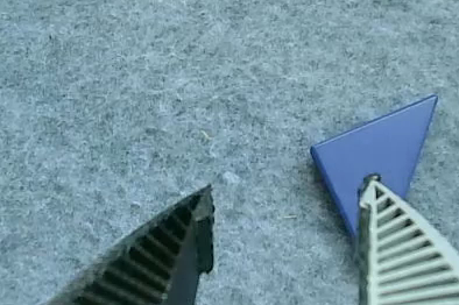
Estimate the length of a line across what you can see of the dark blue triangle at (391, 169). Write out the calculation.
Real span ≈ 2.6 cm
Endpoints: (371, 121), (403, 196)
Span in pixels = √((403 - 371)² + (196 - 121)²) = 82 px
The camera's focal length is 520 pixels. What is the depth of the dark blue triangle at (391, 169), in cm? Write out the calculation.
Distance = focal length · real span / span in pixels = 520 · 2.6 / 82 = 16.5 cm
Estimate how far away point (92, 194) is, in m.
0.187
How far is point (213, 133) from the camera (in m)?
0.190
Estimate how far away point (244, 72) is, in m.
0.197
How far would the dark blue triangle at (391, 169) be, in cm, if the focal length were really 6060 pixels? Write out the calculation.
Distance = focal length · real span / span in pixels = 6060 · 2.6 / 82 = 192.1 cm
